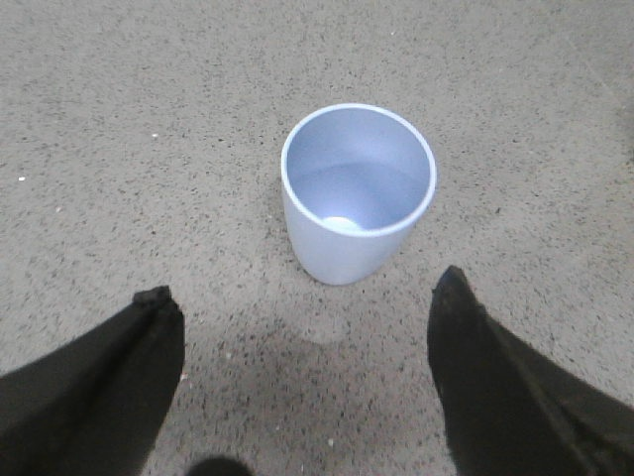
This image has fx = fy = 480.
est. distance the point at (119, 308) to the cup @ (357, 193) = 16.8 centimetres
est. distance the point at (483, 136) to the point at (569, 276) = 12.5 centimetres
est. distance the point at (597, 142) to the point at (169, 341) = 40.2 centimetres
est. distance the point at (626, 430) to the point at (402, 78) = 38.2 centimetres
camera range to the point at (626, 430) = 6.5 centimetres
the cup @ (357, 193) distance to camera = 32.4 centimetres
